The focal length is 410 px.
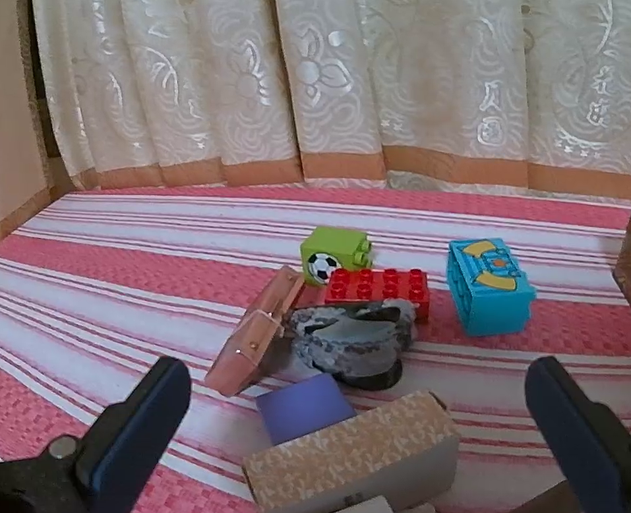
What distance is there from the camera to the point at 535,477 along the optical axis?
0.14m

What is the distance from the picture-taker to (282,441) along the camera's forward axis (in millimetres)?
162

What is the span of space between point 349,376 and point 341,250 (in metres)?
0.10

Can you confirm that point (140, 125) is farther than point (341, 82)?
Yes

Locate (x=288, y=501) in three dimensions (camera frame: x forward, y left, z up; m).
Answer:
(0.115, 0.011, -0.080)

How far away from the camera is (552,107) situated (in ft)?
1.09

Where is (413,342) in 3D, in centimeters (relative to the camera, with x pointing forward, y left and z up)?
(22.8, -5.7, -5.1)

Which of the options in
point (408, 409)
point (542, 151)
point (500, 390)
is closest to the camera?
point (408, 409)

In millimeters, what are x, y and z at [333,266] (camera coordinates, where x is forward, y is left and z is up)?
(272, -12, -6)

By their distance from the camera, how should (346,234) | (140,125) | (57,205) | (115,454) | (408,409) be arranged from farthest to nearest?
(57,205) → (140,125) → (346,234) → (408,409) → (115,454)

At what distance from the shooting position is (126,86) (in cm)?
42.7

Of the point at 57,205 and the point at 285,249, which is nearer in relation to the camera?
the point at 285,249

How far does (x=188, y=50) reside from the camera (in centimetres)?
39.5

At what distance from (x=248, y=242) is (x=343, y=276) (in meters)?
0.13

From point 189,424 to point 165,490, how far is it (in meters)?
0.04

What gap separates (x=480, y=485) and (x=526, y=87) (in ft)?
1.13

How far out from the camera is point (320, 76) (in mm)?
362

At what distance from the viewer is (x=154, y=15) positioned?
1.227 feet

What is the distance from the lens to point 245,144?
0.43 m

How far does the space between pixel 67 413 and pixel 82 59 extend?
430 mm

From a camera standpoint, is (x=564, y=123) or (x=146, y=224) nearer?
(x=564, y=123)

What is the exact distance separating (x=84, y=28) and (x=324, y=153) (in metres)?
0.35

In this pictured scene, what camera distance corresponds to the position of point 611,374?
0.18 meters
